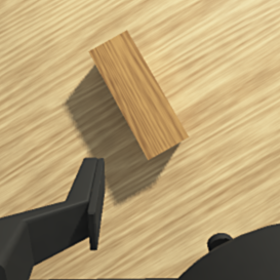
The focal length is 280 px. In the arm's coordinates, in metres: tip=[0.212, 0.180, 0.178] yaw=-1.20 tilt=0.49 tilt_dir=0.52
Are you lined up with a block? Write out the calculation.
Block: pixel (137, 95)
Spot straight below the gripper: (171, 146)
Error right in the image: about -0.044 m
Error up in the image: about 0.064 m
Image right, in the arm's axes = (cos(yaw), sin(yaw)) = (cos(-1.20), sin(-1.20)) = (0.362, -0.932)
Image up, in the arm's axes = (-sin(yaw), cos(yaw)) = (0.932, 0.362)
Move = error right * image right + error up * image up = -0.044 * (0.362, -0.932) + 0.064 * (0.932, 0.362) = (0.044, 0.064) m
Target = tip + move = (0.212, 0.180) + (0.044, 0.064) = (0.256, 0.244) m
Length of the move = sqrt(0.044^2 + 0.064^2) = 0.078 m
Lined up (within 0.02 m)? 0.078 >= 0.02, so no
